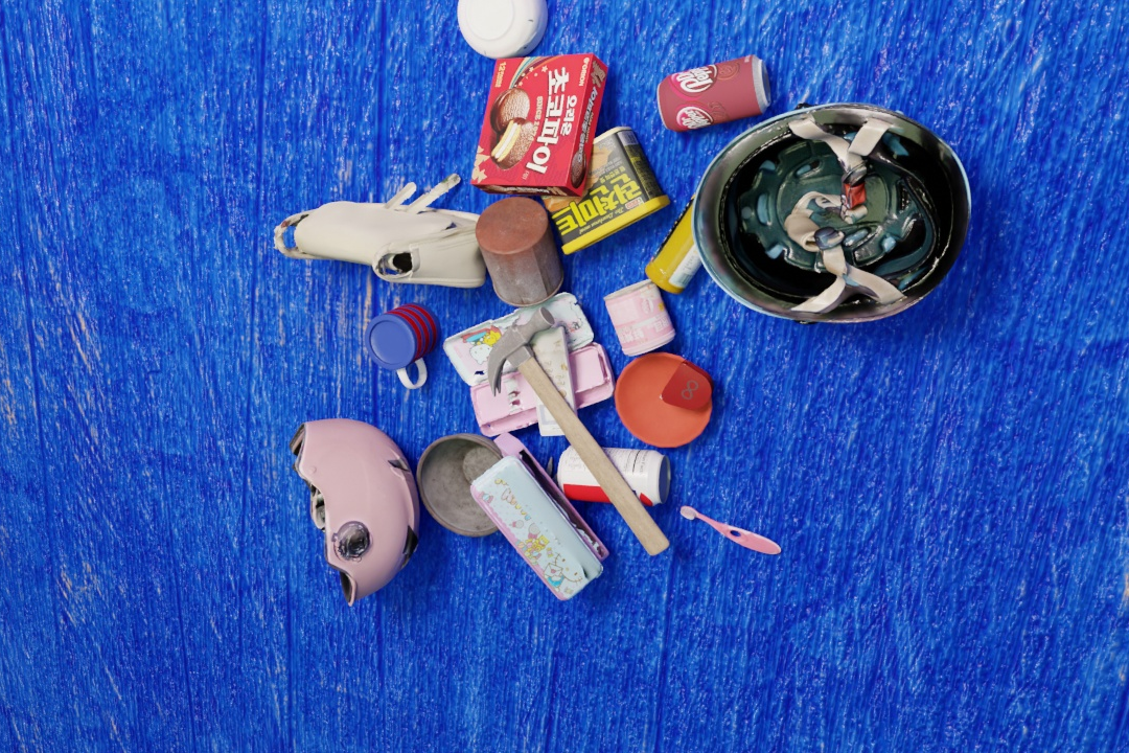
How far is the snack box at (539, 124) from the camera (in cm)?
110.0
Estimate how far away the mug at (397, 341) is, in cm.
127.6
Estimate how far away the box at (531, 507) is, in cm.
122.2
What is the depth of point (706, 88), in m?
1.020
